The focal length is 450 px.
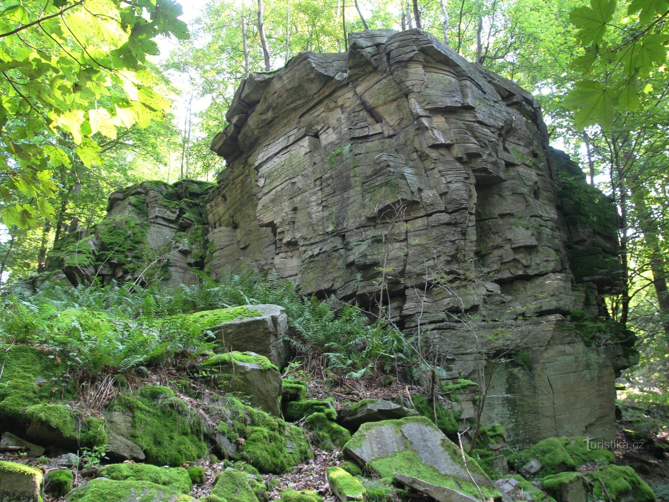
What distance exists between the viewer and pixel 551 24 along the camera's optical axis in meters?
18.4

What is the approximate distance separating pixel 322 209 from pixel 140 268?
20.0 ft

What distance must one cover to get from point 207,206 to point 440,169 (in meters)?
10.0

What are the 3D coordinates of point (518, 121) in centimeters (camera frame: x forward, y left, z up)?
(1329, -544, 382)

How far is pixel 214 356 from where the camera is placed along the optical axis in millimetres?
5732

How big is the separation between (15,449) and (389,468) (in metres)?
3.39

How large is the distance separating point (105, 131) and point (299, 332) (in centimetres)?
588

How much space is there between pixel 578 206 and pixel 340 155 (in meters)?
6.97

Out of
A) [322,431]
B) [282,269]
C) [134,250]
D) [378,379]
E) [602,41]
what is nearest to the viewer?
[602,41]

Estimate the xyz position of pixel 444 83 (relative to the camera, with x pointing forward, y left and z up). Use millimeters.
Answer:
(11969, -2912, 4445)

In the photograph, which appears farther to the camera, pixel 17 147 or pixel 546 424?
pixel 546 424

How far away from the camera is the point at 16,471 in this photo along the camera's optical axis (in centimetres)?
290

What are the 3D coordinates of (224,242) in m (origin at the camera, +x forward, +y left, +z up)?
(15.65, 3.78, 0.29)

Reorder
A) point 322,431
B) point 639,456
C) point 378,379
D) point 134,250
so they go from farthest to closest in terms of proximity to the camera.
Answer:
1. point 134,250
2. point 639,456
3. point 378,379
4. point 322,431

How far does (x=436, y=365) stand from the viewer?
8.08 metres

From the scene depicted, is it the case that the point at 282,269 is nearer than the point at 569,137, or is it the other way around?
the point at 282,269

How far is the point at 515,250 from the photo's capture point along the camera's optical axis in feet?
35.3

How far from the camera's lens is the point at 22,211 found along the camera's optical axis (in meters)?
3.54

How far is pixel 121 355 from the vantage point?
477 centimetres

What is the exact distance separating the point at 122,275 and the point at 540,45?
17543 millimetres

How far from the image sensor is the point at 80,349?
462 cm

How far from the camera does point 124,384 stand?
4.62 metres
